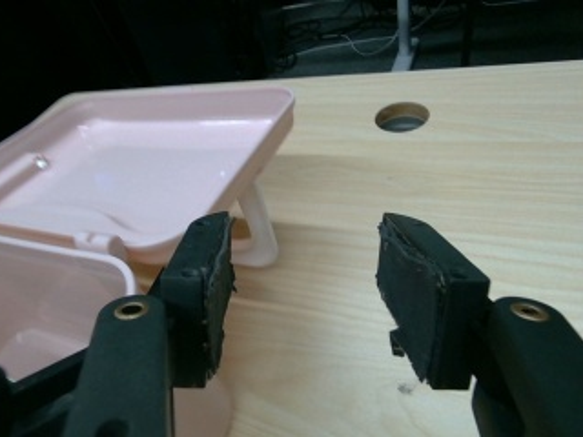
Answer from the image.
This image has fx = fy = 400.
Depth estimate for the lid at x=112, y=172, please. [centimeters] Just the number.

27.3

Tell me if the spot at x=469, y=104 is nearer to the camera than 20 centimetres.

No

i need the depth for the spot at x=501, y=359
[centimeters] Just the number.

6.3

